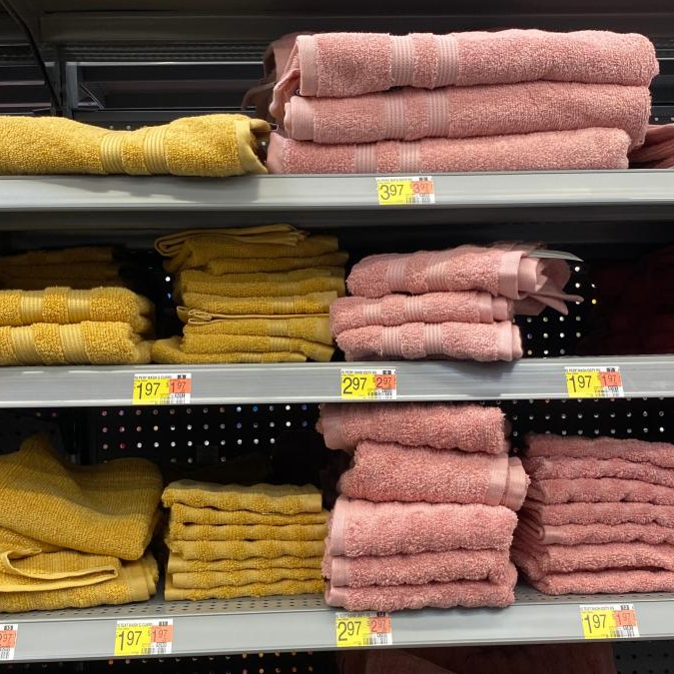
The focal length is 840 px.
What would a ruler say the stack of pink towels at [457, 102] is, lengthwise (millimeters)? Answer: 384 millimeters
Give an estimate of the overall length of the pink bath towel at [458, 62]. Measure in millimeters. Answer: 352 millimeters
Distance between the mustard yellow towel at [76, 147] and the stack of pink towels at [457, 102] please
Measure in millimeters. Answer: 364 millimeters
